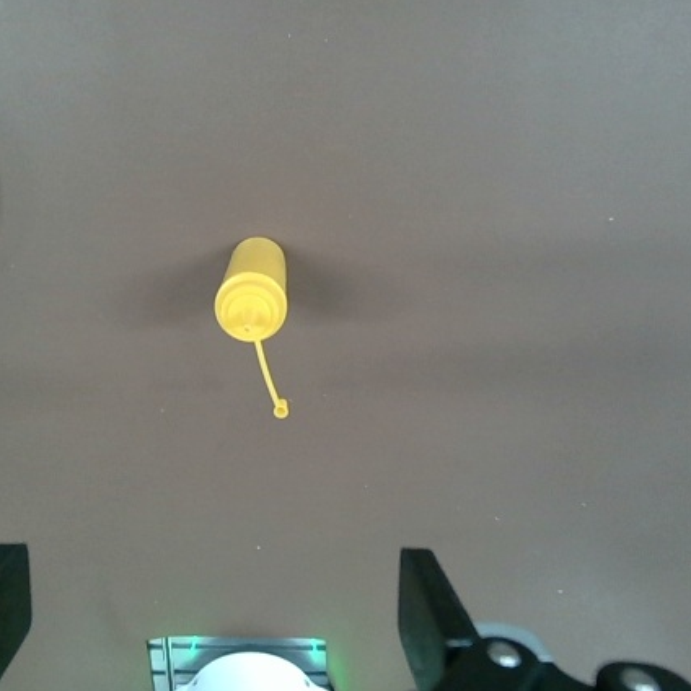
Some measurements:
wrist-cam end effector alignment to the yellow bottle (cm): right by 0.7, then up by 5.4
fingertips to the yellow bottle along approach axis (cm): 25.0
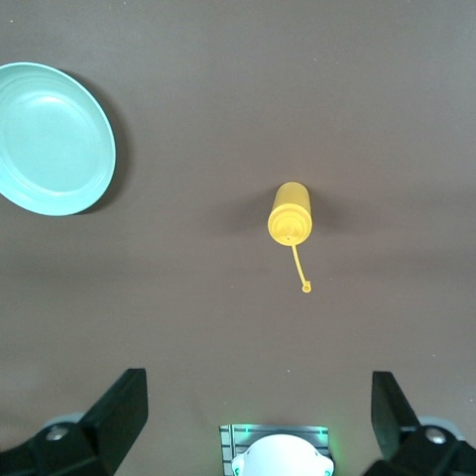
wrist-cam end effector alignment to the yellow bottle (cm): right by 1.6, then up by 5.6
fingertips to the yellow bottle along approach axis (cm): 25.0
